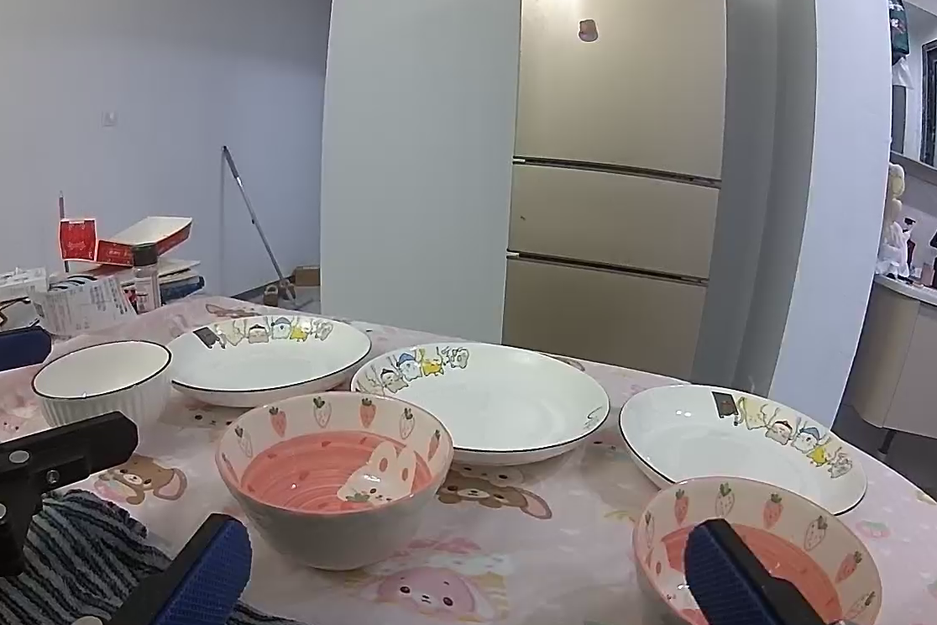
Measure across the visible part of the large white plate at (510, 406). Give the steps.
Real size ~ 19.6 cm
Opposite edges: (354, 388), (605, 417)
Apparent size = sqrt((605 - 354)**2 + (417 - 388)**2) = 253 px
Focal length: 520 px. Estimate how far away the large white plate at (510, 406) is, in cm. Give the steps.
Distance = focal length * real size / apparent size = 520 * 19.6 / 253 = 40.3 cm
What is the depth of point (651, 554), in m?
0.209
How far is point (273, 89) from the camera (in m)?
3.029
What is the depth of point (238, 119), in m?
2.832
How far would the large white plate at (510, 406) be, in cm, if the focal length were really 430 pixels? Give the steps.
Distance = focal length * real size / apparent size = 430 * 19.6 / 253 = 33.3 cm
